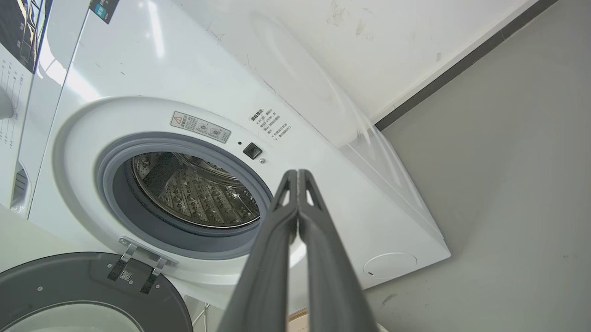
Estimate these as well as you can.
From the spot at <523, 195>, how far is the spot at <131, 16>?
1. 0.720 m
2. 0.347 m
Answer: 1.
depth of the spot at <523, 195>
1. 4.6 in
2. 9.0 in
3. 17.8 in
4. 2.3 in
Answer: 3.
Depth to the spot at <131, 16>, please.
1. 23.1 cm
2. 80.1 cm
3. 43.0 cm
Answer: 1.
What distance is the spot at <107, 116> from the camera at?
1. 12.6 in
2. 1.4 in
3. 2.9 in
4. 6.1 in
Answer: 1.
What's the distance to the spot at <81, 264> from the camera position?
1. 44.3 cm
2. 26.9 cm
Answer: 1.
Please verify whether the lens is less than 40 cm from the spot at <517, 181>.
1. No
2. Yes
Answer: 1.
